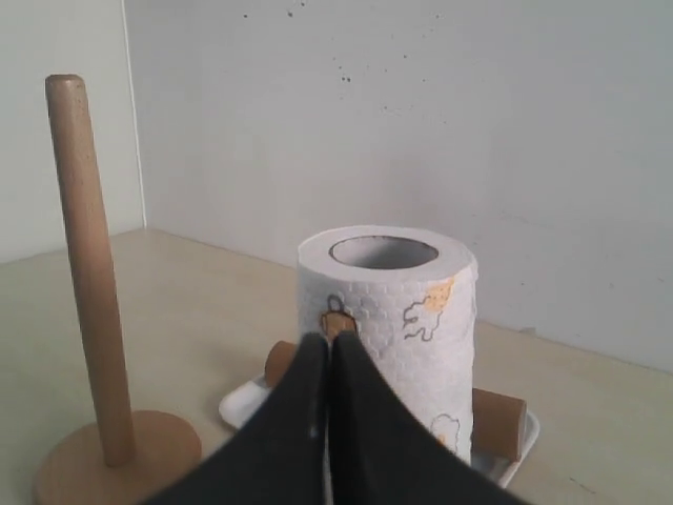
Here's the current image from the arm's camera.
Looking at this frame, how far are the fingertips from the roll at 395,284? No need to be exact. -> 0.08 meters
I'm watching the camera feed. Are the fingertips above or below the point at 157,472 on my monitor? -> above
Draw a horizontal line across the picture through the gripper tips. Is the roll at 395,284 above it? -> yes
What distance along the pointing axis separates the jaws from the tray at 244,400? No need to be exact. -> 0.33 meters
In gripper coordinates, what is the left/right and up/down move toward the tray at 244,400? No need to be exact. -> 0.09 meters left; 0.27 meters down
